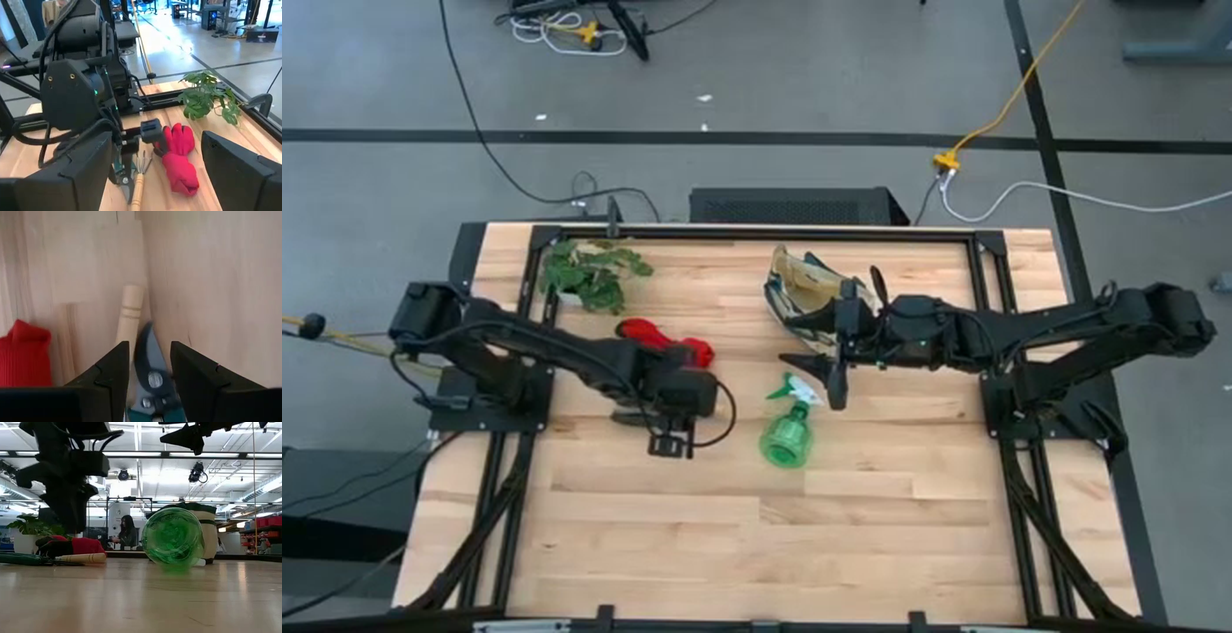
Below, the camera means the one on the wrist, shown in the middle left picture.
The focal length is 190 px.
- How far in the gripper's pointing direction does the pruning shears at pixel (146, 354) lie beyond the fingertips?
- About 49 millimetres along the axis.
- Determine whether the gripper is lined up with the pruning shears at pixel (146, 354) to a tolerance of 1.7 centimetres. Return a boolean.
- False
